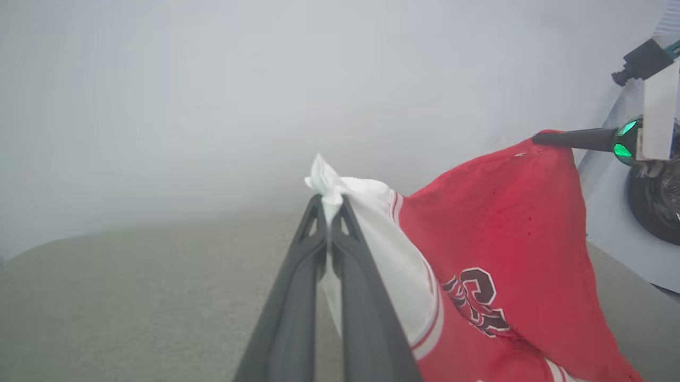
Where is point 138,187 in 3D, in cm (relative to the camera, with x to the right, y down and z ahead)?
(-46.8, 1.1, 59.5)

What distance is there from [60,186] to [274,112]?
1.665 feet

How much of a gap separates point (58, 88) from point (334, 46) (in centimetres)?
54.6

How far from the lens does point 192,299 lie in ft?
1.037

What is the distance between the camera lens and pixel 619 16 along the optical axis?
2.214ft

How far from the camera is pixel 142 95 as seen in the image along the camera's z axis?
1.667 feet

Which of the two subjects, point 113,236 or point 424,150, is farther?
point 424,150

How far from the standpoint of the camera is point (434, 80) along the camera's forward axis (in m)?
0.652

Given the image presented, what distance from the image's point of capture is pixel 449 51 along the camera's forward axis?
0.627 meters

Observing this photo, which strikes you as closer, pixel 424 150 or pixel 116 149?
pixel 116 149

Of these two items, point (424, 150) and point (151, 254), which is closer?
point (151, 254)

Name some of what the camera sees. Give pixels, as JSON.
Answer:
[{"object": "white sleeve", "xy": [367, 212]}]

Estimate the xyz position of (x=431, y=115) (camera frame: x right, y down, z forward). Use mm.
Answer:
(246, -181, 698)

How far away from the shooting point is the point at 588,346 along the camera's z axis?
286 mm

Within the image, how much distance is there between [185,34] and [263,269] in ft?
1.502

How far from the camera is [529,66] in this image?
2.304ft

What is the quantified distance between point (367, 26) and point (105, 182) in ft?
2.225

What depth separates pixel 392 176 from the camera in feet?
2.467
